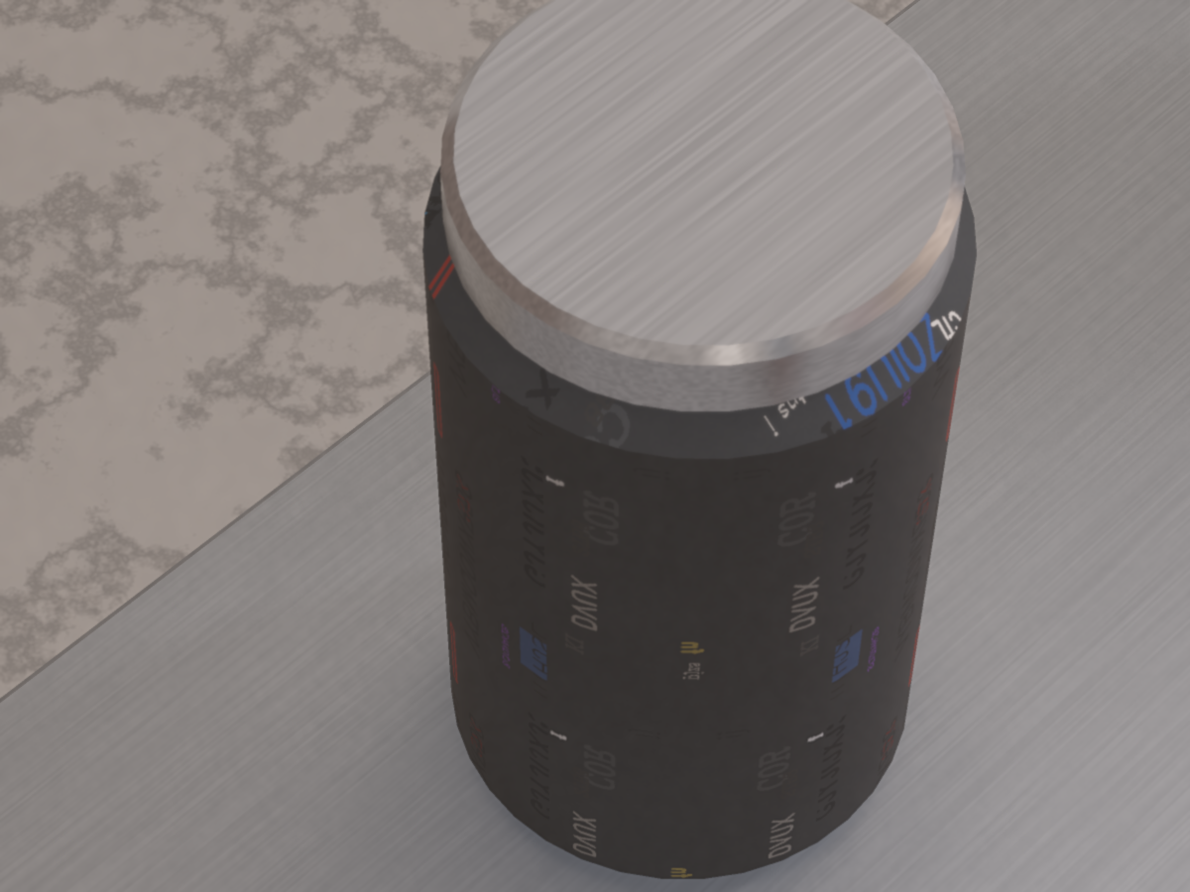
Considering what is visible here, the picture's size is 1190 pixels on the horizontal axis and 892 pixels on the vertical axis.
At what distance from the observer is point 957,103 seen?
690 millimetres

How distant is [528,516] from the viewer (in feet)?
1.64

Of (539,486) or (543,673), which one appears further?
(543,673)

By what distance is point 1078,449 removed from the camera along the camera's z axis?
63.8 cm

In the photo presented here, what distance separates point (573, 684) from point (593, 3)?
0.11 m

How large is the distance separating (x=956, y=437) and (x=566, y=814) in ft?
0.40

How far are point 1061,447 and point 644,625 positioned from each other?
15.5cm

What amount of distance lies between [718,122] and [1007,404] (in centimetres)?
17.7

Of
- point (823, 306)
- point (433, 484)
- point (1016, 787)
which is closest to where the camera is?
point (823, 306)

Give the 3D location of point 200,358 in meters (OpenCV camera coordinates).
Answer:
(-0.213, -0.047, 1.770)

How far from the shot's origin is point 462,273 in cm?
47.9

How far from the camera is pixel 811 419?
0.47 m

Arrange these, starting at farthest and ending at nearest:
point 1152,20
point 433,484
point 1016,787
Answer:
point 1152,20 > point 433,484 > point 1016,787

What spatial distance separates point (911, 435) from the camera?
49.3cm

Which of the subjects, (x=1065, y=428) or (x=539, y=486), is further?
(x=1065, y=428)

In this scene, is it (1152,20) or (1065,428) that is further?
(1152,20)

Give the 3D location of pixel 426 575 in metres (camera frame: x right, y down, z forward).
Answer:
(-0.032, 0.025, 0.621)

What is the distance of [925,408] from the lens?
1.612 feet

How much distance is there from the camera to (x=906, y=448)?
0.49 metres

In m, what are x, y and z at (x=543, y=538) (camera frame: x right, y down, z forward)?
(-0.008, 0.014, 0.502)

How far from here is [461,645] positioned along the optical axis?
561 millimetres

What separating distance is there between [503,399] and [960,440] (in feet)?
0.59

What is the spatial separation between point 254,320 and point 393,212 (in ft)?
0.35
